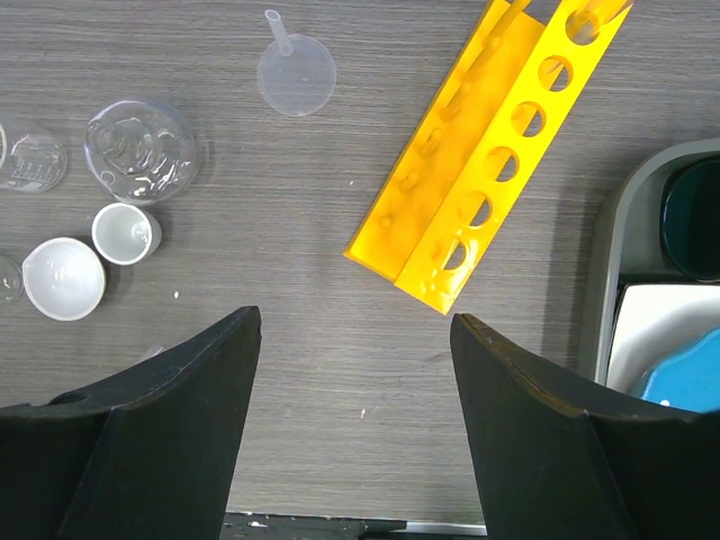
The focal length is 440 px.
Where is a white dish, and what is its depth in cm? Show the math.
Position in the image: (63, 272)
Edges: (34, 249), (93, 308)
Size in pixels = sqrt((93 - 34)^2 + (308 - 249)^2) = 83 px
Physical size ≈ 6.4 cm
Depth = focal length * physical size / size in pixels = 440 * 6.4 / 83 = 33.9 cm
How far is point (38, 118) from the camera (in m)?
0.355
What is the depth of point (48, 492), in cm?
5.5
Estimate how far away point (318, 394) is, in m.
0.375
